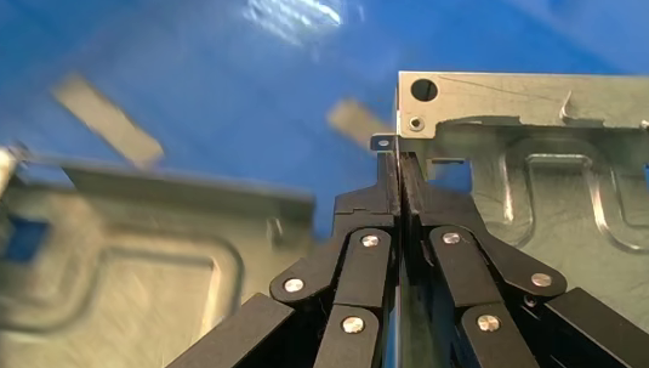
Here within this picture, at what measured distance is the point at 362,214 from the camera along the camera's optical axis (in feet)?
0.425

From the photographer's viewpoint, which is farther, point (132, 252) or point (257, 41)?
point (257, 41)

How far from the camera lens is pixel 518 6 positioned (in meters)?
0.278

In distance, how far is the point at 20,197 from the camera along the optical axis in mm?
200

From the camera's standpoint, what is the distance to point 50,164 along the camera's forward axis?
0.649 feet

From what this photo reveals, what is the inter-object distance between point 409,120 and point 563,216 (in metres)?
0.056

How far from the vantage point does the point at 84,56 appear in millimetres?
241

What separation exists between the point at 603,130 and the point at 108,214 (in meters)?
0.173

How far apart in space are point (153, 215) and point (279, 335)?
0.121 metres

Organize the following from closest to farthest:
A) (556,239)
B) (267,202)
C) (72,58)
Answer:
(556,239)
(267,202)
(72,58)

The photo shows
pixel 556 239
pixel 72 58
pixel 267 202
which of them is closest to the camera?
pixel 556 239

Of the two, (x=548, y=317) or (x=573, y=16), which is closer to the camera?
(x=548, y=317)

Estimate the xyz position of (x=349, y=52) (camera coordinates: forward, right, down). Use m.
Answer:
(0.254, 0.013, -0.064)

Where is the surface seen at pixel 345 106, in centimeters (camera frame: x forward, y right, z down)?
(23.9, 1.0, -3.5)

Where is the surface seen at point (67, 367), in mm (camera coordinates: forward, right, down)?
(175, -80, 57)

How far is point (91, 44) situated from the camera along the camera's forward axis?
244 mm

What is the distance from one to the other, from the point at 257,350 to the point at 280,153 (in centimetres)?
14.1

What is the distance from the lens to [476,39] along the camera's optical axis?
26.5 centimetres

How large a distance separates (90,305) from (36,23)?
138mm

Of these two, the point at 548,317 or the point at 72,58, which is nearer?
the point at 548,317

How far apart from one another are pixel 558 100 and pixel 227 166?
5.07 inches

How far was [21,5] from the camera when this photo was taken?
249mm

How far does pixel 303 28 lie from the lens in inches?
10.23
